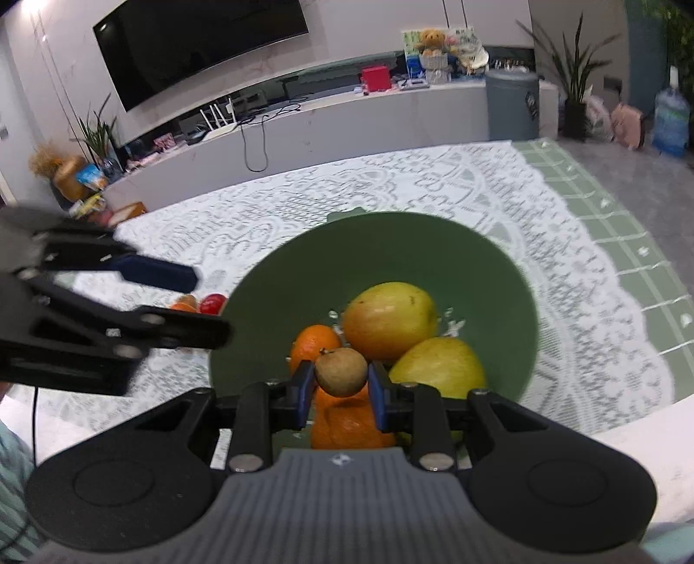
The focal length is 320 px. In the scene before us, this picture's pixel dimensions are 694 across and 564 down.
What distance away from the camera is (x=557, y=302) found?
0.24 meters

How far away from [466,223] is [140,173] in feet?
6.48

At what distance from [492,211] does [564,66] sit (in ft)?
5.39

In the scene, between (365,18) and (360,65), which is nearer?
(365,18)

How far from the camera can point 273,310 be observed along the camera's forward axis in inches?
9.76

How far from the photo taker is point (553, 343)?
21.7 centimetres

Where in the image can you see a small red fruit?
[213,303]

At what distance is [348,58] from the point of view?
1375mm

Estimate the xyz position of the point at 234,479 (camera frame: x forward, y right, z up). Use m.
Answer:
(0.050, -0.020, -0.034)

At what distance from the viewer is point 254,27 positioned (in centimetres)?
116.8

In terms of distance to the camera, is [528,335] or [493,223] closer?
[528,335]

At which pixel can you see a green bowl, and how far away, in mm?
[434,247], 236 mm

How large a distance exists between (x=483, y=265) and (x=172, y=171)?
6.212ft

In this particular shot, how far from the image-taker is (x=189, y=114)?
159.7 centimetres

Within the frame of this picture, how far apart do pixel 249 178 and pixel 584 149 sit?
5.994 feet

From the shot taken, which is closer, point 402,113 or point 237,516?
point 237,516

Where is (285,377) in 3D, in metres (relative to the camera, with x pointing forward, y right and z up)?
(0.244, -0.044, -0.066)

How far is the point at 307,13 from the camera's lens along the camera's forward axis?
118.1 centimetres

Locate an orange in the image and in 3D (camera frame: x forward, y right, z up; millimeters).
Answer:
(347, 425), at (157, 3, -68)

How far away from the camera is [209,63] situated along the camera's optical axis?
1.30 m

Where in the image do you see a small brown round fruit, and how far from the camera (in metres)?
[342,372], 0.135 metres
